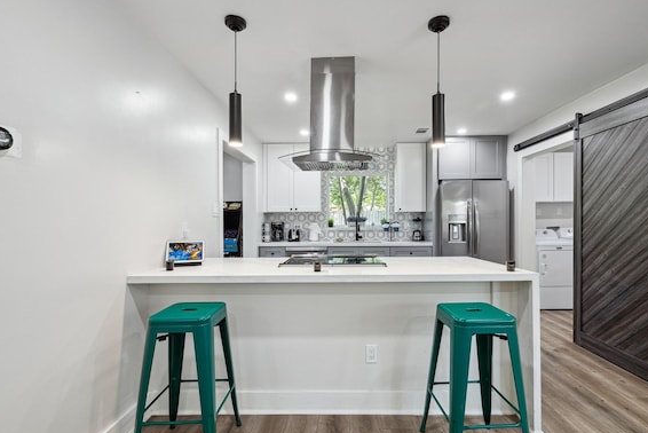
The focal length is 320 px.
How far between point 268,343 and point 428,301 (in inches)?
40.8

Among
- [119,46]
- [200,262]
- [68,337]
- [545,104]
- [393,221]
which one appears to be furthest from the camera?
[393,221]

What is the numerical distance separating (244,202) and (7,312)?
3.38 metres

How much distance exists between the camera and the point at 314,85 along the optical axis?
7.82ft

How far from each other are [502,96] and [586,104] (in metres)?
0.78

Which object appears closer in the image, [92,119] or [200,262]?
[92,119]

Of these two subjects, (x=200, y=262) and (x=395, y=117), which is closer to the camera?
(x=200, y=262)

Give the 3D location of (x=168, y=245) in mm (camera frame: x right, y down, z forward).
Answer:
(-1027, 198, 2143)

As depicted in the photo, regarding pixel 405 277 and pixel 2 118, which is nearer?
pixel 2 118

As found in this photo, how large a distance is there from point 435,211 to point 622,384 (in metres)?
2.55

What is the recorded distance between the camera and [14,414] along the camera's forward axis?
1.20 meters

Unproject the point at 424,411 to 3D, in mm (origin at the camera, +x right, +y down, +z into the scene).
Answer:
(583, 1131, 1784)

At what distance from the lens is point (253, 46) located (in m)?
2.22

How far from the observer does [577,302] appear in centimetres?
298

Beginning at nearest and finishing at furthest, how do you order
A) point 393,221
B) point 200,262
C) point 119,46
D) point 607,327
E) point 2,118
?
point 2,118, point 119,46, point 200,262, point 607,327, point 393,221

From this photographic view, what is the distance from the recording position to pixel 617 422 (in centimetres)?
181

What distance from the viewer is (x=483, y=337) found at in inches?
68.5

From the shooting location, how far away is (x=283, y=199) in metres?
4.83

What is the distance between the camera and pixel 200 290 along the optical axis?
199cm

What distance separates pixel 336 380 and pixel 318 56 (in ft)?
7.33

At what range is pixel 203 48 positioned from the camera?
7.41 ft

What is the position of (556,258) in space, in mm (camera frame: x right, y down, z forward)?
(3137, 565, 4130)

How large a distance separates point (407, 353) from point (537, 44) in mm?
2249
